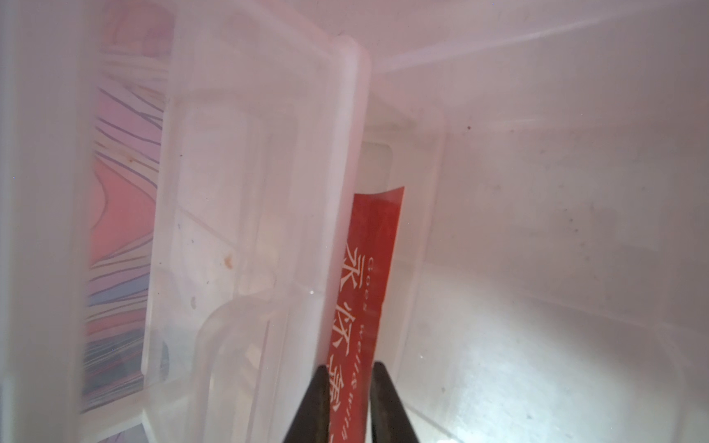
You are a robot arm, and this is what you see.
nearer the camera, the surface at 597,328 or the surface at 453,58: the surface at 597,328
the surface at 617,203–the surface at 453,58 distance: 90 mm
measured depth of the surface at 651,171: 93 mm
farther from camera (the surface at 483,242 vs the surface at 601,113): the surface at 483,242
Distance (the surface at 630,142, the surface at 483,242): 59 mm
